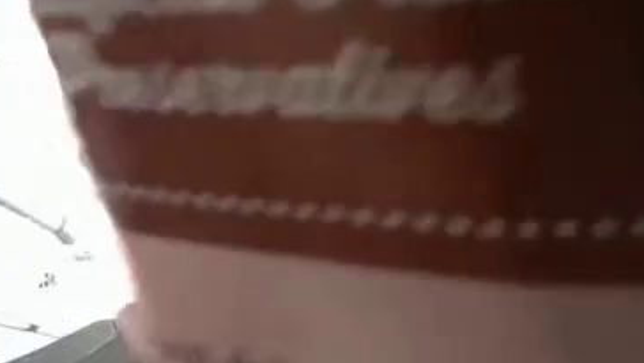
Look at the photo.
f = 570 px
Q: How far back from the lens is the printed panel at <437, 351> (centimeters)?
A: About 5.7 cm
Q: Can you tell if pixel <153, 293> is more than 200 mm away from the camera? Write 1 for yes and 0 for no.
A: 0
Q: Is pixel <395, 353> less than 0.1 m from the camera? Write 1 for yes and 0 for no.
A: 1
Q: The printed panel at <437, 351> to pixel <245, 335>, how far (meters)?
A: About 0.021 m
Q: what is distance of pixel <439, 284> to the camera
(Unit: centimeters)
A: About 5.5 cm
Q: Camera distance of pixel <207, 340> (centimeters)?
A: About 6.7 cm
